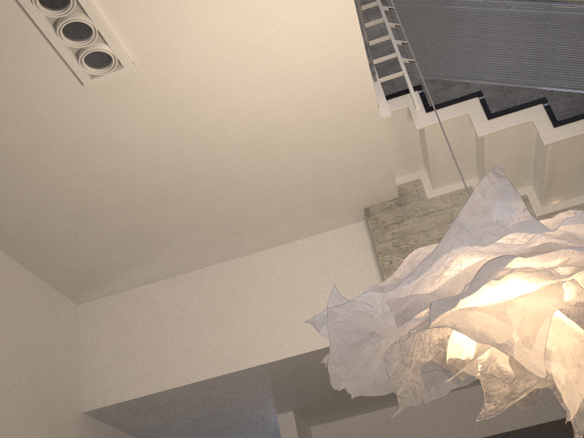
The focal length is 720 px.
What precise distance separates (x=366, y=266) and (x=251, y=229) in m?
0.81

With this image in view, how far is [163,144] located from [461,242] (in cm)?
249

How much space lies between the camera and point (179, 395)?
4950 mm

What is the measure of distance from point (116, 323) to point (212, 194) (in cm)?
142

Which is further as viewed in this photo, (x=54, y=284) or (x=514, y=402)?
(x=54, y=284)

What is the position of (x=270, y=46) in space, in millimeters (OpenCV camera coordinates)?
(-101, -820, 3405)

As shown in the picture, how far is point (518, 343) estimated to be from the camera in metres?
1.71

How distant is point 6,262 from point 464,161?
297 centimetres

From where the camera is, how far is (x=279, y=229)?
4.91m

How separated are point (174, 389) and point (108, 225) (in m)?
1.24

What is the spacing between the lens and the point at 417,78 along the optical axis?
526cm

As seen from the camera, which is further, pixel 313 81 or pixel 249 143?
pixel 249 143

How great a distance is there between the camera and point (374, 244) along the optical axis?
16.2 feet

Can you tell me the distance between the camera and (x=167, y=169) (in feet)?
13.4

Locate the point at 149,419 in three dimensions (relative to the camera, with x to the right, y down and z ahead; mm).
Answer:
(-1065, 1490, 5277)

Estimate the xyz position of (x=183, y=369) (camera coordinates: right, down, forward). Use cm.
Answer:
(-74, 103, 484)

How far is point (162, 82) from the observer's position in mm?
3463

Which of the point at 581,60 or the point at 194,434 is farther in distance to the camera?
the point at 194,434

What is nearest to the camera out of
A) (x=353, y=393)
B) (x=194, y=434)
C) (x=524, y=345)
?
(x=524, y=345)

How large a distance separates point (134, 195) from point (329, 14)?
1.64m

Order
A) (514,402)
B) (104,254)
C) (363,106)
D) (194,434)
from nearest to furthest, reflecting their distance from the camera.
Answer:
(514,402) → (363,106) → (104,254) → (194,434)

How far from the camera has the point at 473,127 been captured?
13.1 ft

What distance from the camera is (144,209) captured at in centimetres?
437
